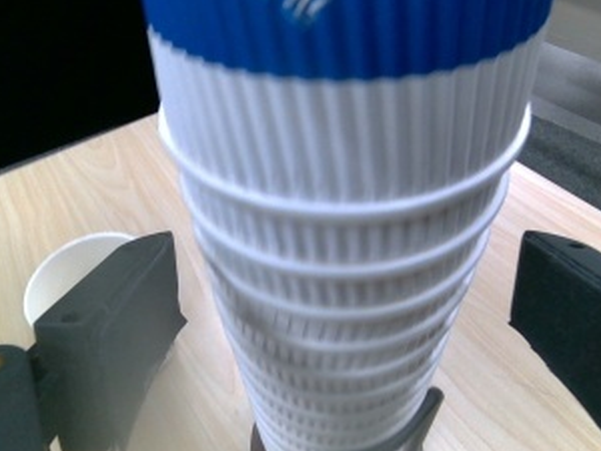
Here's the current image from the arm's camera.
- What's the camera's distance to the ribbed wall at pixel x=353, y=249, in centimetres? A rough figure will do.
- 6 cm.
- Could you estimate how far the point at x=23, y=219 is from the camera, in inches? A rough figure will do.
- 17 in.
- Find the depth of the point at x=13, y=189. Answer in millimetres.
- 474 mm.
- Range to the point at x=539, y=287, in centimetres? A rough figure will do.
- 9 cm.
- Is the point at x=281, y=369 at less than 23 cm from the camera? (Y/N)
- Y.
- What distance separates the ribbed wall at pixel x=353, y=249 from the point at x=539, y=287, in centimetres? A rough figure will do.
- 5 cm.
